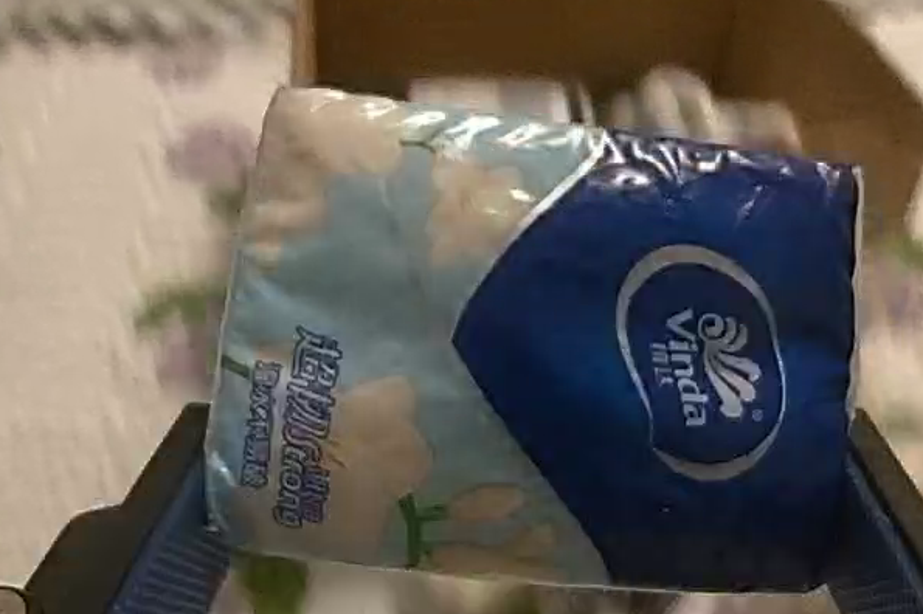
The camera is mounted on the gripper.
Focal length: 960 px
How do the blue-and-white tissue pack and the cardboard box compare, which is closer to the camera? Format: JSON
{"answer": "blue-and-white tissue pack"}
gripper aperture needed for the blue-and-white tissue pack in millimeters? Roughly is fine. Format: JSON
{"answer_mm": 71}
